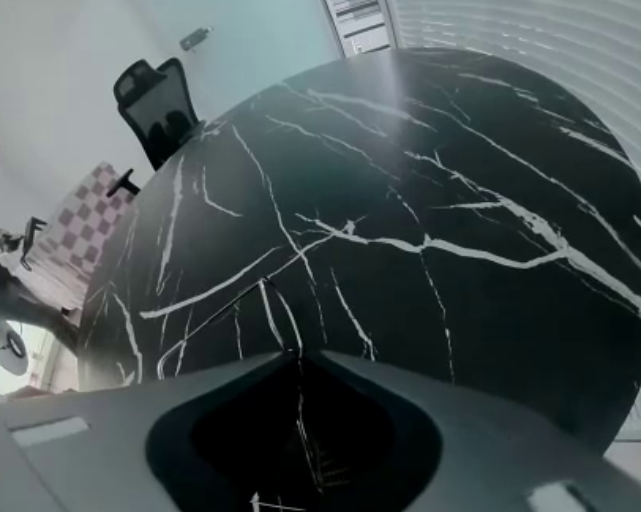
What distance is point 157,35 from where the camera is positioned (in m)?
0.95

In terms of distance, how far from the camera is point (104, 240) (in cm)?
105.1

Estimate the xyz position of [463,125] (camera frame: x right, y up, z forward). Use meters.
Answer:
(0.161, 0.140, 0.220)

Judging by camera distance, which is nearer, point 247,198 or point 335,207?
point 335,207

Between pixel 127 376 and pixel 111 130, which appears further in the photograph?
pixel 111 130

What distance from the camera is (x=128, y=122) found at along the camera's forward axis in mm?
1122

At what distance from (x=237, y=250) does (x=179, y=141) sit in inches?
61.09

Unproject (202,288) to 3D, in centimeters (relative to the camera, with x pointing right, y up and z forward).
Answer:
(-11.7, -3.4, 22.2)

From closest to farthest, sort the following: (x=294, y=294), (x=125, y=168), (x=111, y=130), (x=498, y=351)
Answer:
(x=498, y=351) → (x=294, y=294) → (x=111, y=130) → (x=125, y=168)

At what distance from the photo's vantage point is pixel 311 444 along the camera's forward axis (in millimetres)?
129

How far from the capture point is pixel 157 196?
41.6 centimetres

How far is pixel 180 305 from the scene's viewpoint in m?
0.22

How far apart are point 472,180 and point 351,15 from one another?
85.25 inches

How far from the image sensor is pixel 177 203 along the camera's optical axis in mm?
353

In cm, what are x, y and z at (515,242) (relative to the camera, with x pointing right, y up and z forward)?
(13.7, 0.7, 14.2)

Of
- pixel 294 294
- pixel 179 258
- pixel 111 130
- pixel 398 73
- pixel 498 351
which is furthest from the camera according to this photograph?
pixel 111 130

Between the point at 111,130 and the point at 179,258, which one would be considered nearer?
the point at 179,258

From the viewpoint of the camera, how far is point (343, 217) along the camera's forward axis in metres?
0.21

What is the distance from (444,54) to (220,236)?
1.699 feet

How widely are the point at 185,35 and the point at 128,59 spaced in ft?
1.46

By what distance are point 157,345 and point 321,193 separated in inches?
8.96

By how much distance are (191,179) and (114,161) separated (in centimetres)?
200.2

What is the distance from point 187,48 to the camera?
1060 millimetres
